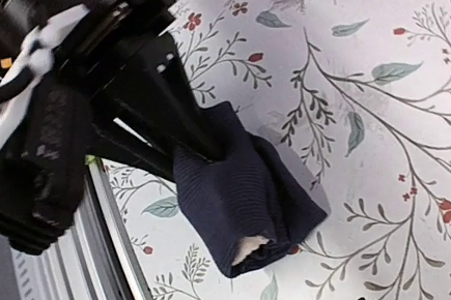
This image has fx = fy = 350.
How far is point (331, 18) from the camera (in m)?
0.226
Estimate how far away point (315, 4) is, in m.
0.236
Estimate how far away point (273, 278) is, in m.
0.189
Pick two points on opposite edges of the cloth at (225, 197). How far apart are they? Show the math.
True size: about 6.2 cm
Endpoints: (191, 224), (278, 156)
Size in pixels = sqrt((278 - 191)^2 + (224 - 156)^2) = 110 px
